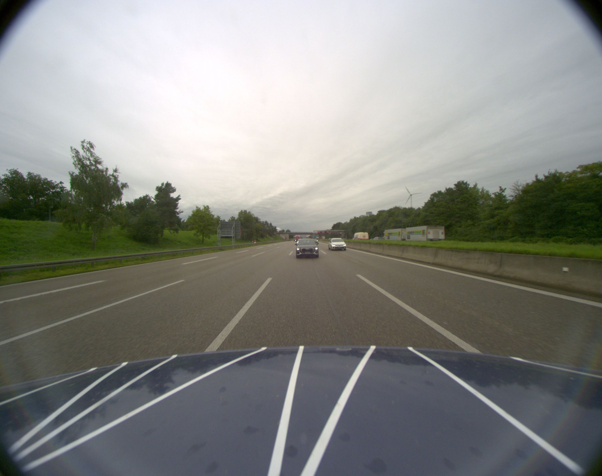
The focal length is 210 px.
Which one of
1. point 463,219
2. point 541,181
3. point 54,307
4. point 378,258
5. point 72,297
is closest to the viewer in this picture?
point 54,307

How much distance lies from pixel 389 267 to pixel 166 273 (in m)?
11.7

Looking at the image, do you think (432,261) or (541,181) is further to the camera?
(541,181)

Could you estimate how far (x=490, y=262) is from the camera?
754cm

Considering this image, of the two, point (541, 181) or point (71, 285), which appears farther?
point (541, 181)

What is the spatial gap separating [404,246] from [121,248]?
33434mm

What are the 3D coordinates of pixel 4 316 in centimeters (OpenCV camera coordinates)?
(-724, 185, 514)

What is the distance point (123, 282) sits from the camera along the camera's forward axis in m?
9.08

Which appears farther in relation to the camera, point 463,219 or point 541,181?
point 463,219

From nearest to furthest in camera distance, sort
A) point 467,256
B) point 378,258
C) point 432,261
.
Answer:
1. point 467,256
2. point 432,261
3. point 378,258

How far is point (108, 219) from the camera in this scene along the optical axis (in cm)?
2432

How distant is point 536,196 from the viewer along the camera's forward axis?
107 feet

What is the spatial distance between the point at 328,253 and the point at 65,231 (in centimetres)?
3150

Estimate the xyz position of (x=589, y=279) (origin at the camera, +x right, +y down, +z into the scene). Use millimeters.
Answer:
(6675, 904, 4907)

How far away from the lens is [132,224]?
106ft

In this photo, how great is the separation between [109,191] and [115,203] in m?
1.45

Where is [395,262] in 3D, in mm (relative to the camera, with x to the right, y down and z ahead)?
(5693, 1330, 12839)

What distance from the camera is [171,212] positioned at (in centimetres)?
3699

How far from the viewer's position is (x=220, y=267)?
1337cm

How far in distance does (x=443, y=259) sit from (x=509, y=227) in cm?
4051

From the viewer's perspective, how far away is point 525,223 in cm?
3490

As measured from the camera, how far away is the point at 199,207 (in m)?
49.7

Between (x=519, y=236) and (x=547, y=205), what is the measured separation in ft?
19.8
